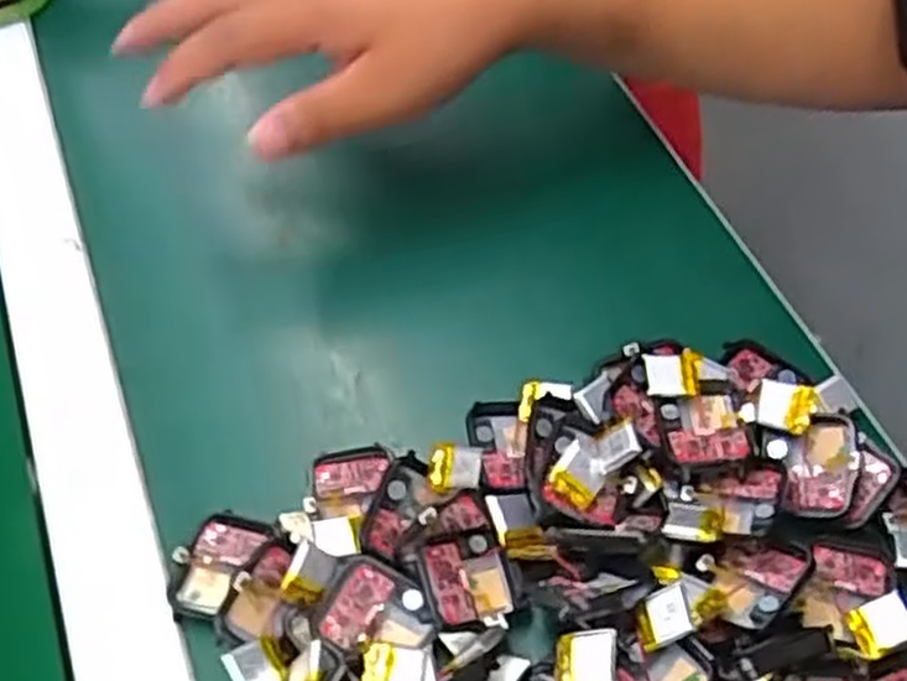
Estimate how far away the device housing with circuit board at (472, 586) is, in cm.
36.4
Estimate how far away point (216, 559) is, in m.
0.38
